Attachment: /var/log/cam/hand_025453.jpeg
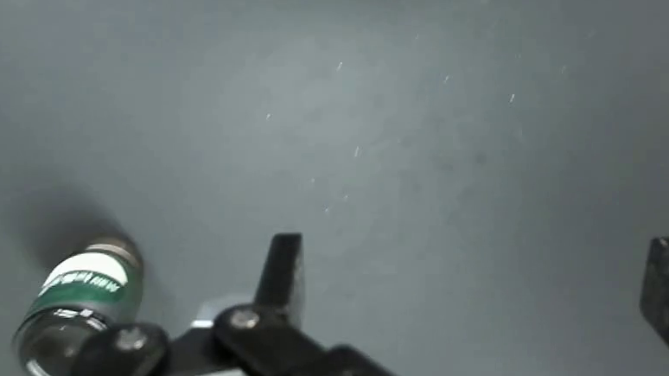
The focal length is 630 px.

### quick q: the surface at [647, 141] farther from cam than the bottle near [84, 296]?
yes

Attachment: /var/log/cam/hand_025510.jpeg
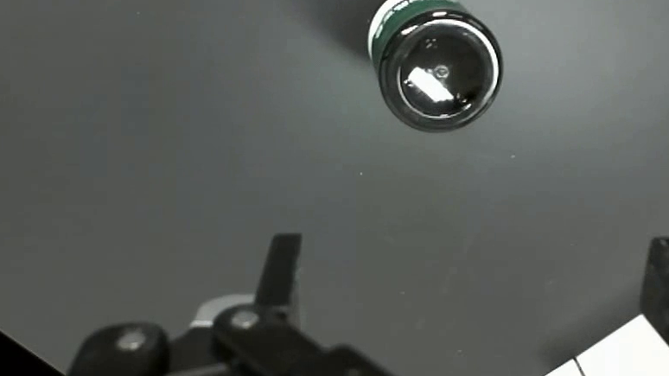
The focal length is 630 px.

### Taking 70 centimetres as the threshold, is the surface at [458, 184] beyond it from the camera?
no

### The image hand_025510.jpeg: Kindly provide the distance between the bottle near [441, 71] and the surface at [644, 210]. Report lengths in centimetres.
27.0

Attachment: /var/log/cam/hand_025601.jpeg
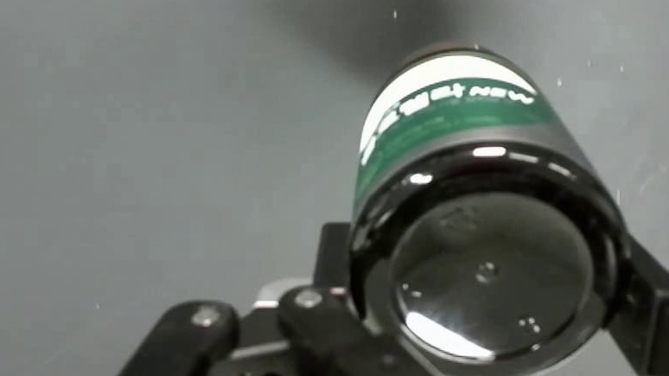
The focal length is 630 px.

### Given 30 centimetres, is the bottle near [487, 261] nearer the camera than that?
yes

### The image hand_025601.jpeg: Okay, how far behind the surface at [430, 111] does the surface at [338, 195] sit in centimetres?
18.6

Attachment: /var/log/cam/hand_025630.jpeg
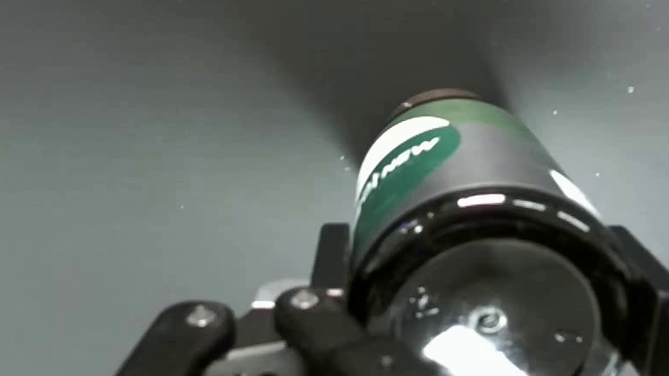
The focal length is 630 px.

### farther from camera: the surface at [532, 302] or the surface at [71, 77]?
surface at [71, 77]

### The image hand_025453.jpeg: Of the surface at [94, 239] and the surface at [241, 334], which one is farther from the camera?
surface at [94, 239]

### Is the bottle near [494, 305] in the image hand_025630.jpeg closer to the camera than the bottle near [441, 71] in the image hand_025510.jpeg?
yes

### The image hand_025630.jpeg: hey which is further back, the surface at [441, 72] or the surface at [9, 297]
surface at [9, 297]

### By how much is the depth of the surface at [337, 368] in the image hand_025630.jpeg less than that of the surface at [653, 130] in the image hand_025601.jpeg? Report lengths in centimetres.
21.2

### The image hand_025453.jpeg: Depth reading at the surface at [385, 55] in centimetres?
46.6

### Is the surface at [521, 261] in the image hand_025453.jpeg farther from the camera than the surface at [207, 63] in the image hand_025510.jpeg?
yes

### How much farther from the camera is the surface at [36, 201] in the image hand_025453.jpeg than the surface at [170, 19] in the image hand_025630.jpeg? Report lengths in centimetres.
23.6

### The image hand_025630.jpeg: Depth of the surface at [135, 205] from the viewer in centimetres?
26.3

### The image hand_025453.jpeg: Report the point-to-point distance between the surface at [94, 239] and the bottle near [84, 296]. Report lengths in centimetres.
9.9

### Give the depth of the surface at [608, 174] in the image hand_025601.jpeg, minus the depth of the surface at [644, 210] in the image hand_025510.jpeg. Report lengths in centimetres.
-17.2

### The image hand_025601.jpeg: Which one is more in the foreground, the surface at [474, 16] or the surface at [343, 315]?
surface at [343, 315]

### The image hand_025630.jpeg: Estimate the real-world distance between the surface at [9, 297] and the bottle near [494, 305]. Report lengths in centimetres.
23.2

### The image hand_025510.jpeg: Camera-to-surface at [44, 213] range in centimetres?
47.4

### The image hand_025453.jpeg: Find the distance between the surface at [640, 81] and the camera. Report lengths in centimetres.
50.0

